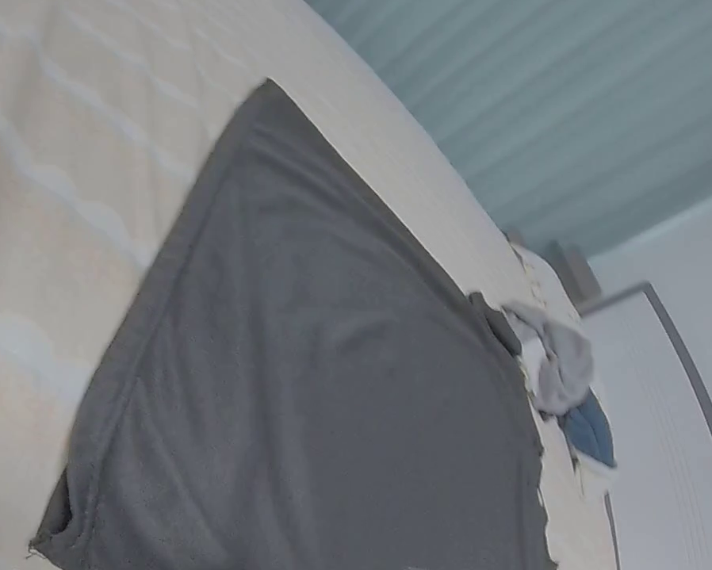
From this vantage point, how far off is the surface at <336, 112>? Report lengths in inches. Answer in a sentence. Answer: The z-distance from the camera to the surface at <336, 112> is 23.5 inches.
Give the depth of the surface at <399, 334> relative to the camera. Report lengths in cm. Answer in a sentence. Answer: The depth of the surface at <399, 334> is 35.1 centimeters.
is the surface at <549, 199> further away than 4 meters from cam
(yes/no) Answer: No
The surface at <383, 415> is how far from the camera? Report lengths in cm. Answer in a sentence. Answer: The distance from the camera to the surface at <383, 415> is 27.2 centimeters.
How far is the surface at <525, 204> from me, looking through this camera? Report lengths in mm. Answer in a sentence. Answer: Looking through the camera, the surface at <525, 204> is about 1939 millimeters away.
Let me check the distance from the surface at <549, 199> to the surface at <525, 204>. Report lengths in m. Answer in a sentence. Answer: The real-world distance between the surface at <549, 199> and the surface at <525, 204> is approximately 0.111 meters.
